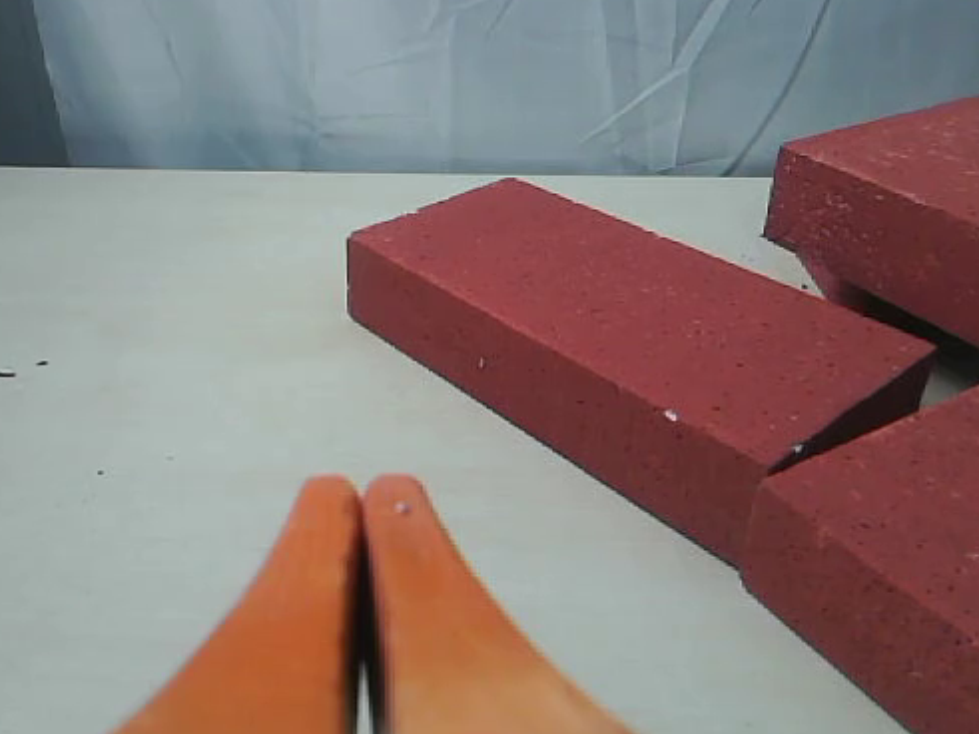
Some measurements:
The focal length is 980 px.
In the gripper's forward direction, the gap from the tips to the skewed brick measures 15.0 centimeters.
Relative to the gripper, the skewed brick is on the right.
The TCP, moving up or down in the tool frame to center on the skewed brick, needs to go 11.4 centimeters down.
